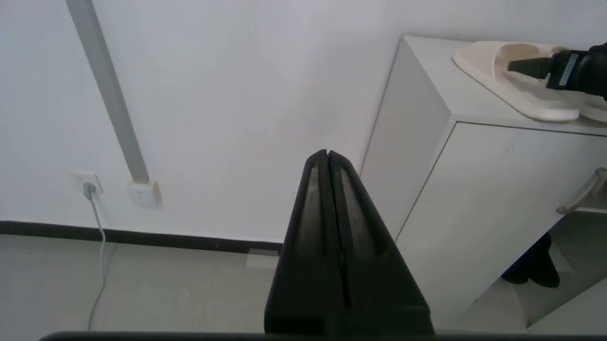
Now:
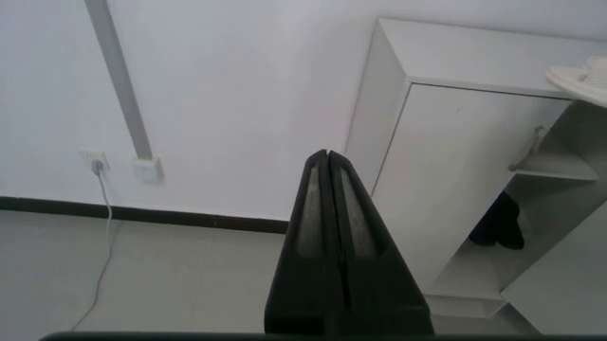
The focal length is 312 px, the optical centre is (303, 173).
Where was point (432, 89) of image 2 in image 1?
[480, 128]
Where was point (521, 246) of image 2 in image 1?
[556, 284]
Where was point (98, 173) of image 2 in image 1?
[90, 197]
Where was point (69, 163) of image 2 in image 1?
[59, 185]
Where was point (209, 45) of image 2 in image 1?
[211, 63]
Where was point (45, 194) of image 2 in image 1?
[34, 217]
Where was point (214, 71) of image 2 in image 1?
[217, 91]
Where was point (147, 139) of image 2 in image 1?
[143, 162]
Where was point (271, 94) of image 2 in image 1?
[280, 115]
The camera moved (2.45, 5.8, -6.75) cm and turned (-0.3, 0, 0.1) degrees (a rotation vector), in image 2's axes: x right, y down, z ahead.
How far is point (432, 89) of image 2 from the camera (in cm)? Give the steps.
In image 1: (480, 128)
Lens distortion: small
Without the rotation = (480, 128) rotated by (0.3, 0, -0.1) degrees = (480, 126)
Shift in x = 480 - 432 = 48 px
Pixels from centre = 480 - 303 = 177 px
Depth = (focal length * move right - pixels from centre * move ahead) / shift = (312 * 2.45 - 177 * (-6.75)) / 48 = (764.4 - (-1194.75)) / 48 = 1959.15 / 48 = 40.8 cm
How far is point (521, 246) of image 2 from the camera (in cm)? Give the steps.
In image 1: (556, 284)
Lens distortion: small
Without the rotation = (556, 284) rotated by (0.3, 0, -0.1) degrees = (556, 282)
Shift in y = 282 - 246 = 36 px
Pixels from centre = 282 - 173 = 109 px
Depth = (focal length * move down - pixels from centre * move ahead) / shift = (312 * 5.8 - 109 * (-6.75)) / 36 = (1809.6 - (-735.75)) / 36 = 2545.35 / 36 = 70.7 cm
